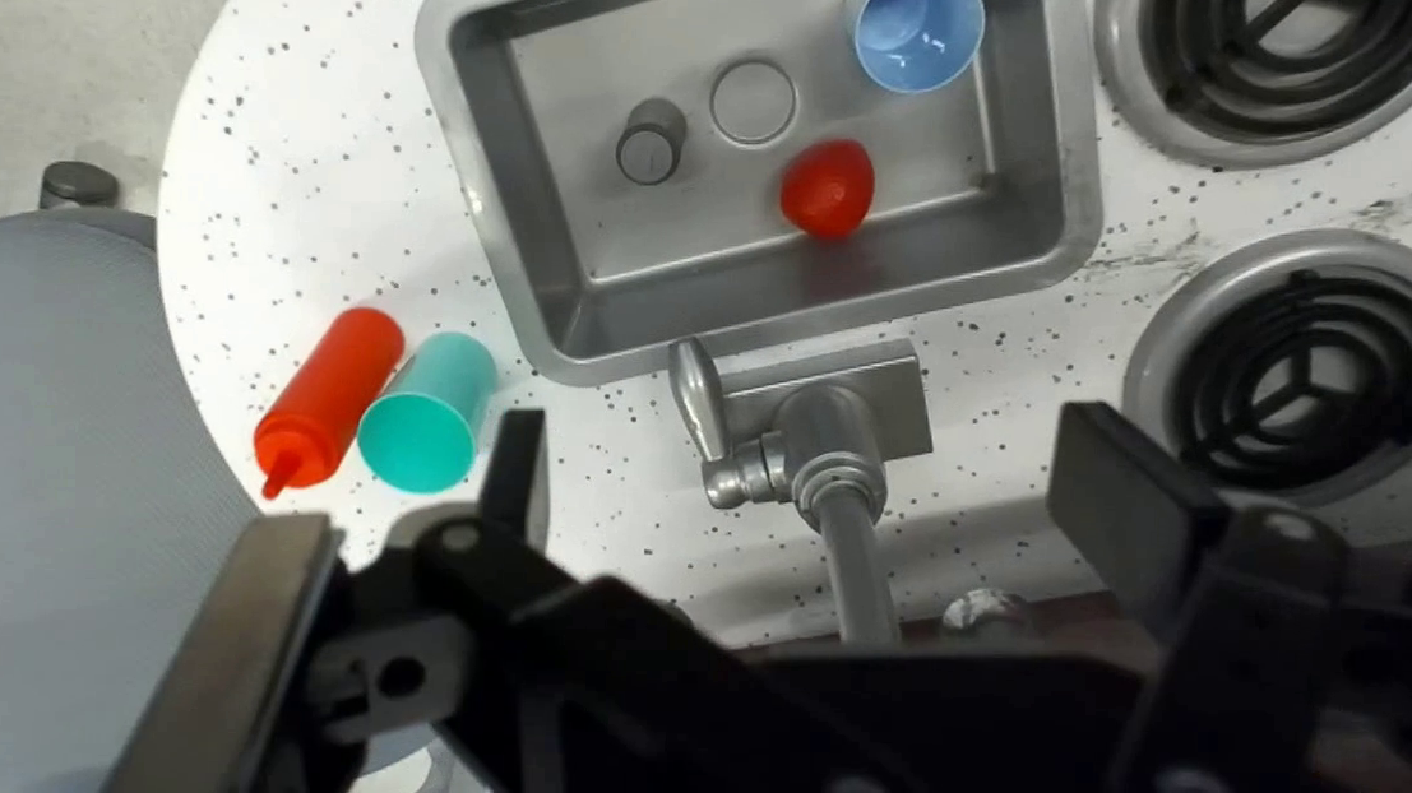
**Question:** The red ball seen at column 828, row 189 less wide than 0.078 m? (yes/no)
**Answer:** Yes.

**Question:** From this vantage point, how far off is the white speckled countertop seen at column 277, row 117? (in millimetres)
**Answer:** 399 mm.

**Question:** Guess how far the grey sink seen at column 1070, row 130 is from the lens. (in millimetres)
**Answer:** 356 mm.

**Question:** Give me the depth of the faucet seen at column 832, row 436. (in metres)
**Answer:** 0.375 m.

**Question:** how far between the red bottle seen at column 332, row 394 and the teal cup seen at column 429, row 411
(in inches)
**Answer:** 1.8 in.

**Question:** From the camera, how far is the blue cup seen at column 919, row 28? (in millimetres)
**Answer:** 377 mm.

